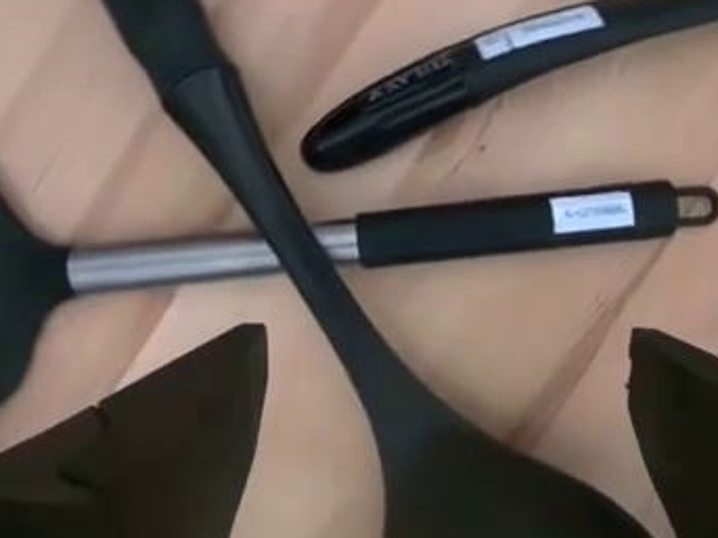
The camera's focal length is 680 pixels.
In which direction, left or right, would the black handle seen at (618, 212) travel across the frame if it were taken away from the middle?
right
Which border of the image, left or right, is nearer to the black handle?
right
